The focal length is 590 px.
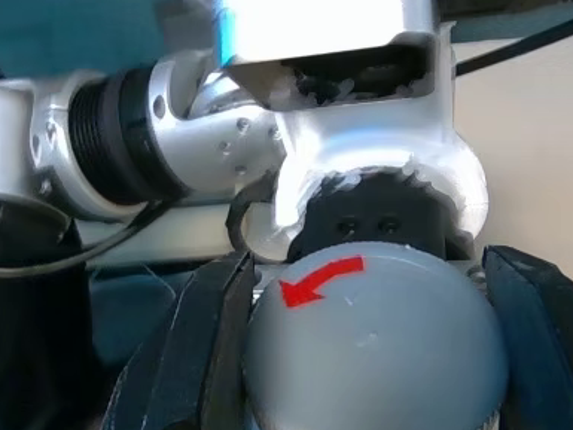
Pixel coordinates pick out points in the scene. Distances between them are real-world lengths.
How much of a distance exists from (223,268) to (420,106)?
9.0 centimetres

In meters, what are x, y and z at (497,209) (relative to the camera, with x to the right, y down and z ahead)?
(0.155, -0.004, 0.422)

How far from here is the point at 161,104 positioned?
24.6cm

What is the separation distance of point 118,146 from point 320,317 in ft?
0.579

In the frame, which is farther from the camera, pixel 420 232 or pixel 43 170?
pixel 43 170

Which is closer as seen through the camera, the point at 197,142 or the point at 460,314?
the point at 460,314

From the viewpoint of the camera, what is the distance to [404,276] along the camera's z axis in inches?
4.53

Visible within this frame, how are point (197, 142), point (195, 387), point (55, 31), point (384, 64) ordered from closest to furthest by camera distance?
point (195, 387)
point (384, 64)
point (197, 142)
point (55, 31)

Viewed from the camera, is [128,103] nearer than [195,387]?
No

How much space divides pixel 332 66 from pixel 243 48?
0.86 inches

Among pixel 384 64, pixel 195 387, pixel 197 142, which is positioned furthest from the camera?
pixel 197 142

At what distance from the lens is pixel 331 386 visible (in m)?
0.100

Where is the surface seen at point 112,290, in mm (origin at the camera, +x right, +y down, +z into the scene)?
(-375, 165, 1287)

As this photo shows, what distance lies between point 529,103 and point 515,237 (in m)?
0.193

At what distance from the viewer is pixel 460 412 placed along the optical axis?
96 mm

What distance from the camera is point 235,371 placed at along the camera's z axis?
0.102 metres

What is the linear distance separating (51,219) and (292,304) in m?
0.219

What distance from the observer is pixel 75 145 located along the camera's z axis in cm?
26.7

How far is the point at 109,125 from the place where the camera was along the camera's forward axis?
0.849 feet

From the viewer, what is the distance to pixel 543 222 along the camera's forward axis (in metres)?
0.403

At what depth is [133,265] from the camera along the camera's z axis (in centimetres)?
127.5

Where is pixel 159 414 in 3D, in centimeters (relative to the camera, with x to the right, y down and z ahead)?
(-1.7, 2.7, 7.9)
